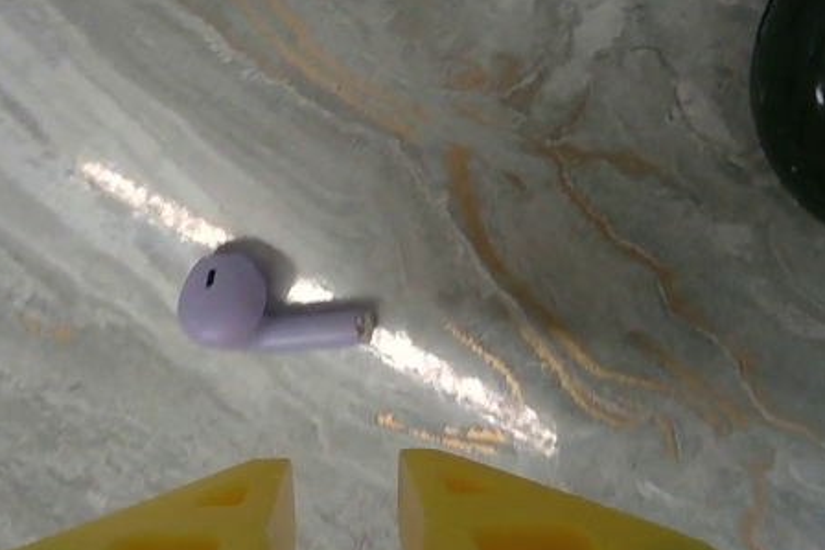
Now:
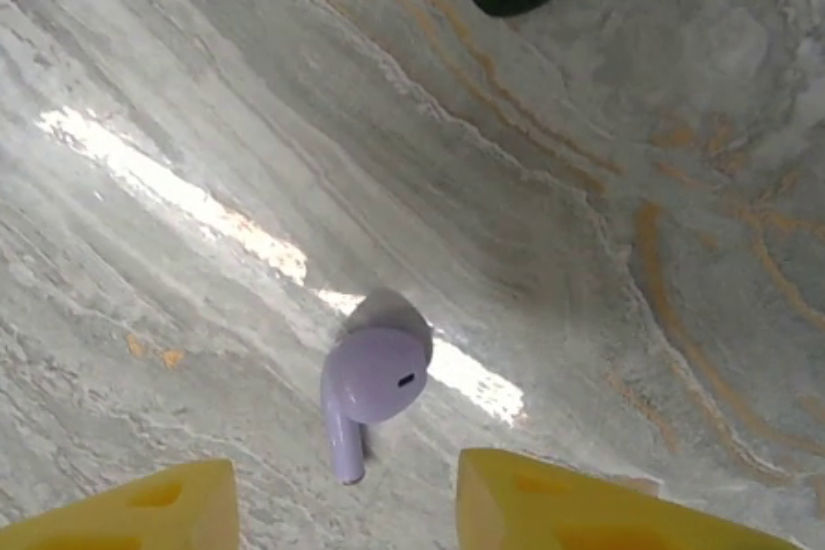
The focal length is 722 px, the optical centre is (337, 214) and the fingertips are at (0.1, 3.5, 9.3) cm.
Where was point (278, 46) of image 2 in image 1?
[118, 28]
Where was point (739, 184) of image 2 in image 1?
[536, 121]
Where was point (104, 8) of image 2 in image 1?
out of view
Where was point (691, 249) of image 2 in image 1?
[503, 189]
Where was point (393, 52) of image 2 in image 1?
[214, 23]
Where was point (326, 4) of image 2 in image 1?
out of view
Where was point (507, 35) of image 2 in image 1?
out of view
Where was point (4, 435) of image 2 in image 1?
out of view
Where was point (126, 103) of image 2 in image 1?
out of view
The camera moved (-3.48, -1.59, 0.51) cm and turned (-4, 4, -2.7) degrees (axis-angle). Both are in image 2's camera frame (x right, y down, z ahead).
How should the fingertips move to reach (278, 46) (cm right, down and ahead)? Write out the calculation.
Same point in image 1: (118, 28)
Lens distortion: small
Corrected for the turn = (118, 28) rotated by (4, -4, 2.7) degrees = (67, -44)
Shift in x = 67 - 278 = -211 px
Pixels from centre = 67 - 337 = -270 px
Depth = (focal length × move right - pixels from centre × move ahead) / shift = (722 × (-3.48) - (-270) × 0.51) / (-211) = (-2512.56 - (-137.7)) / (-211) = -2374.86 / (-211) = 11.3 cm
Right of the camera = (x - centre x) × depth / focal length = (278 - 337) × 11.3 / 722 = -0.9 cm
Down from the camera = (y - centre y) × depth / focal length = (46 - 214) × 11.3 / 722 = -2.6 cm
From the fingertips = (right, down, depth) - fingertips = (-0.9, -2.6, 11.3) - (0.1, 3.5, 9.3) = (-1.0, -6.1, 2.0) cm
Would the fingertips close on that exact spot? no
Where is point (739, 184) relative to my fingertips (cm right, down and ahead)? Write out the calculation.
Same point in image 1: (536, 121)
Lens distortion: small
Corrected for the turn = (536, 121) rotated by (4, -4, 2.7) degrees = (490, 80)
Shift in x = 490 - 739 = -249 px
Pixels from centre = 490 - 337 = 153 px
Depth = (focal length × move right - pixels from centre × move ahead) / shift = (722 × (-3.48) - 153 × 0.51) / (-249) = (-2512.56 - 78.03) / (-249) = -2590.59 / (-249) = 10.4 cm
Right of the camera = (x - centre x) × depth / focal length = (739 - 337) × 10.4 / 722 = 5.8 cm
Down from the camera = (y - centre y) × depth / focal length = (184 - 214) × 10.4 / 722 = -0.4 cm
From the fingertips = (right, down, depth) - fingertips = (5.8, -0.4, 10.4) - (0.1, 3.5, 9.3) = (5.7, -3.9, 1.1) cm
Would the fingertips close on that exact spot? no
